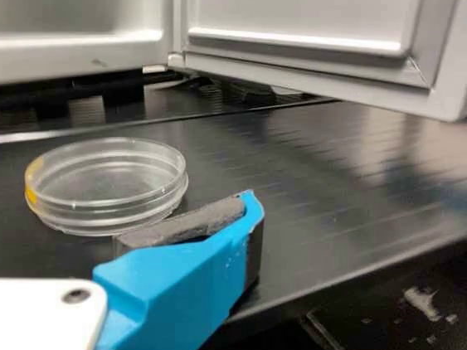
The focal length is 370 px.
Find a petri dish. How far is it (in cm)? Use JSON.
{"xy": [110, 186], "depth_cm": 23.2}
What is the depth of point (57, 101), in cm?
38.6
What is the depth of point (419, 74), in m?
0.25
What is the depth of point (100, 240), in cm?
18.8
